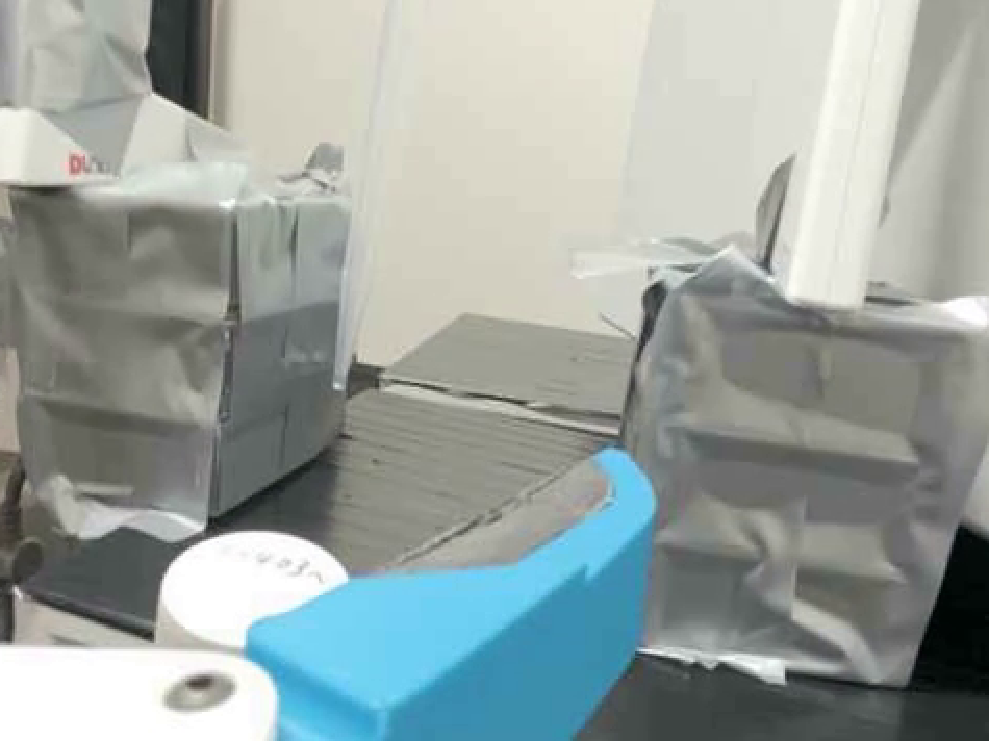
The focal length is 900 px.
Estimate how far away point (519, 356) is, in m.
0.651
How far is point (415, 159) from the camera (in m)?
1.233
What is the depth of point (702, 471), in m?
0.263
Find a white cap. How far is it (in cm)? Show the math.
Location: (238, 579)
Opposite edges: (157, 637), (305, 540)
Size in the image = sqrt((305 - 157)^2 + (637 - 540)^2) = 177 px
Physical size: about 3.5 cm
Depth = focal length * physical size / size in the image = 900 * 3.5 / 177 = 17.8 cm
